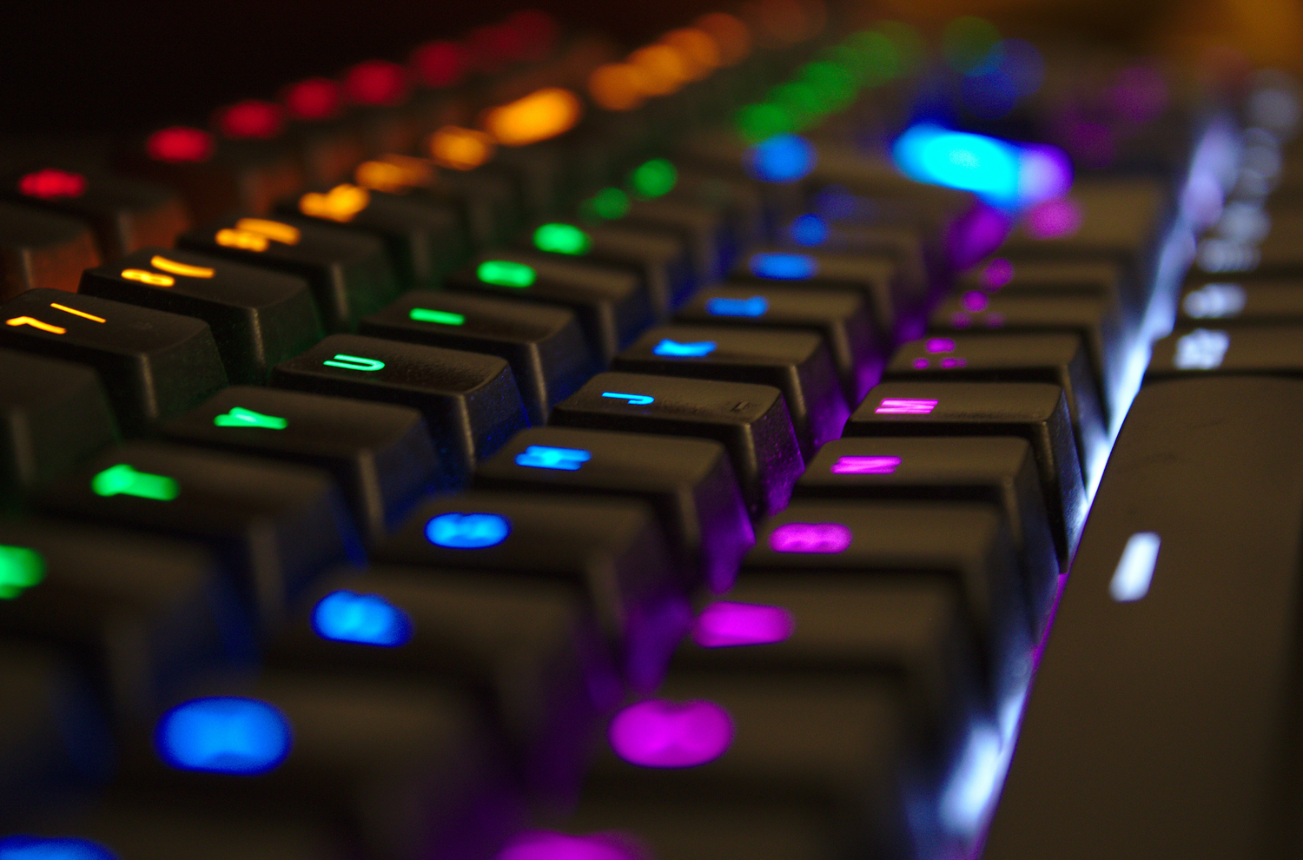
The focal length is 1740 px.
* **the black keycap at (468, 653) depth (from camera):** 9.3 cm.
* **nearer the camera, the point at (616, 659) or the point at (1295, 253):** The point at (616, 659).
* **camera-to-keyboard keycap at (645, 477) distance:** 10.8 cm.
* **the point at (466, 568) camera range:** 10.1 cm.
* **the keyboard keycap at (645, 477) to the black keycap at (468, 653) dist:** 2.0 cm.
